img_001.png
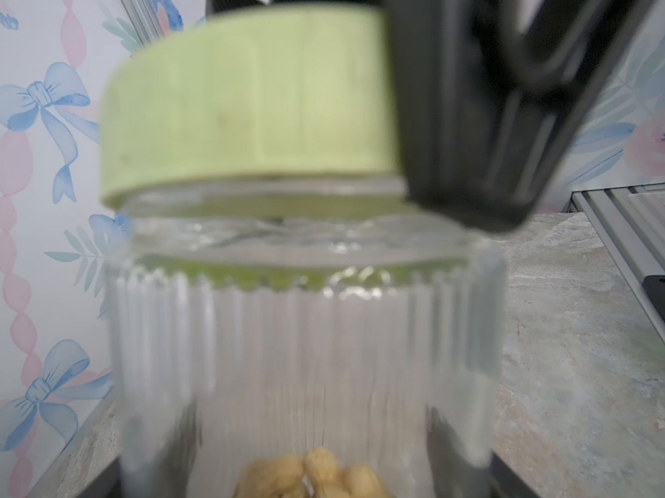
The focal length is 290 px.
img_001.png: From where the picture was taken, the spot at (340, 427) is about 8.2 cm away.
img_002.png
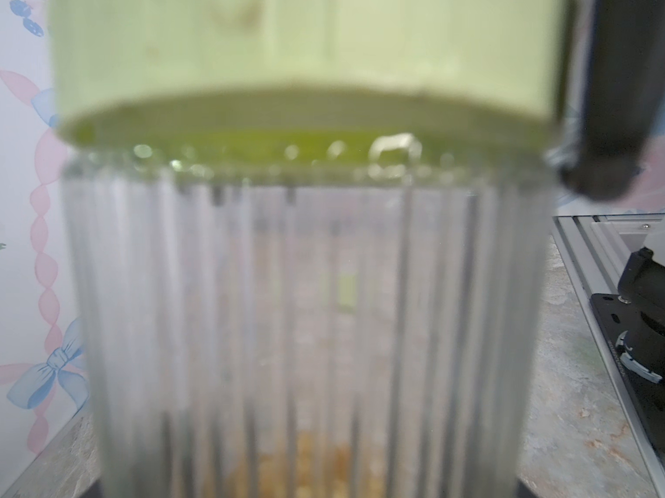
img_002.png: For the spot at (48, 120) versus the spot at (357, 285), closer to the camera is the spot at (357, 285).
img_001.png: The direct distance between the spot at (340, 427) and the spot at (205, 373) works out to 4.2 cm.
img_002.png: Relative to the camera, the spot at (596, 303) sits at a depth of 43.9 cm.
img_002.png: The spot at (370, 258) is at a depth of 9.0 cm.
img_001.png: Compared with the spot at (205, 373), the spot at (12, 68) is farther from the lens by 28.9 cm.
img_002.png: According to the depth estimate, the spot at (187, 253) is 8.6 cm from the camera.
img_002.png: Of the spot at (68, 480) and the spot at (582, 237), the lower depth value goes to the spot at (68, 480).
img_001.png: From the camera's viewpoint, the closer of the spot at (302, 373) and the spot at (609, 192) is the spot at (302, 373).
